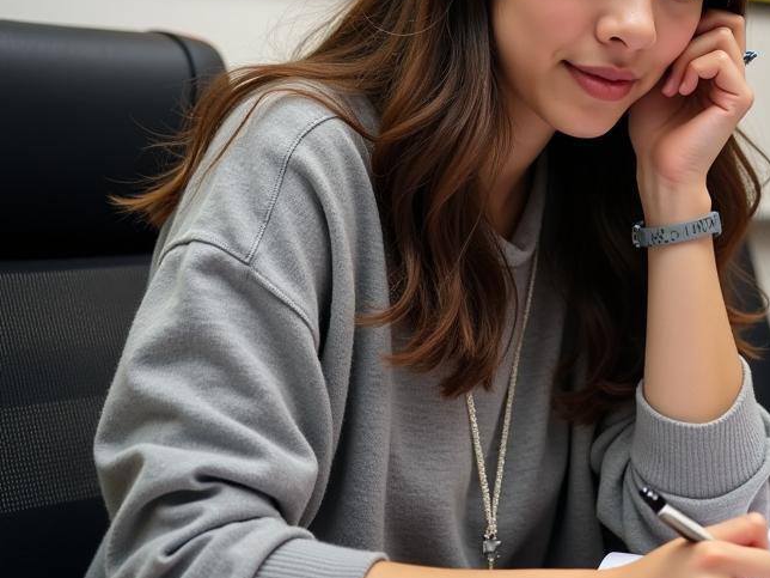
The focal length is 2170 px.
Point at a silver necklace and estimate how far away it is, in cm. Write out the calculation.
Position in the image: (506, 431)
Edge pixels: (487, 564), (538, 245)
Size in pixels = sqrt((538 - 487)**2 + (564 - 245)**2) = 323 px
Actual size ~ 19.8 cm
Depth = focal length * actual size / size in pixels = 2170 * 19.8 / 323 = 133.0 cm
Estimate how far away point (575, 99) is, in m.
1.293
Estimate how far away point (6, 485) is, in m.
1.289
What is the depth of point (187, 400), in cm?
107.7
